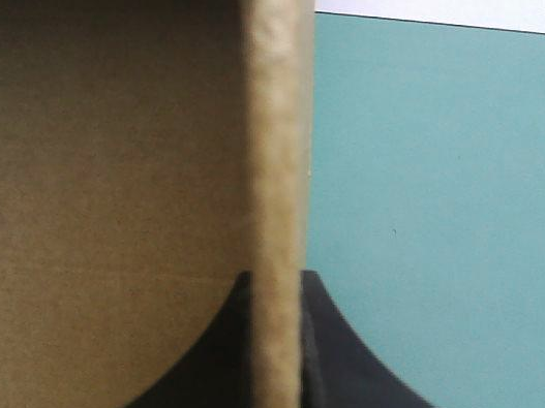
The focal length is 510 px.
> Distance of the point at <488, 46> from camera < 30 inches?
yes
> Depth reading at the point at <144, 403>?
2.7 inches
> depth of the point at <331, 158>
17.6 inches
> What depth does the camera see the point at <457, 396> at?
15.0 inches
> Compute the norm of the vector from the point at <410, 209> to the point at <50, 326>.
12.0 inches
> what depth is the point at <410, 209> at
16.7 inches
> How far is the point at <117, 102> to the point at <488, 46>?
15.4 inches
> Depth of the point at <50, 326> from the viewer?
7.7 inches
